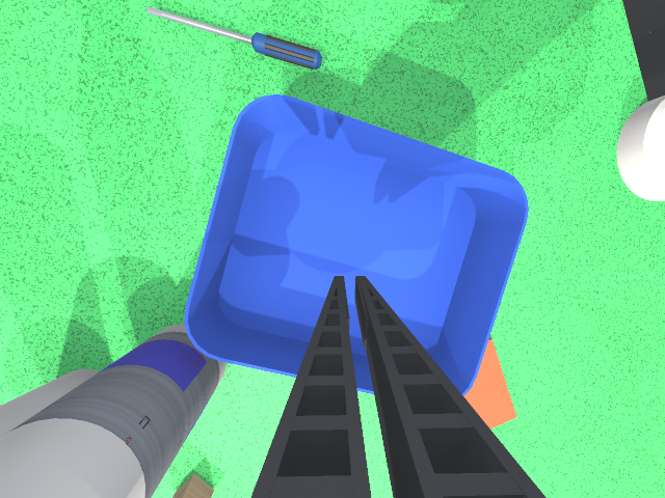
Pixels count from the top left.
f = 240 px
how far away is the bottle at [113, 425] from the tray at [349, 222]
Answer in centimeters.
About 16.6 cm apart.
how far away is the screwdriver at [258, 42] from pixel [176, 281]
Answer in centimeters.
About 18.3 cm apart.
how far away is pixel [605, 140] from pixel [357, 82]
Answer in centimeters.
About 22.2 cm apart.
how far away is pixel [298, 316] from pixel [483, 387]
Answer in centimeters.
About 17.5 cm apart.
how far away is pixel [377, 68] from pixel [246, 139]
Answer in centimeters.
About 11.9 cm apart.
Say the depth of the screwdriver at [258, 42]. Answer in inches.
About 6.6 in from the camera.
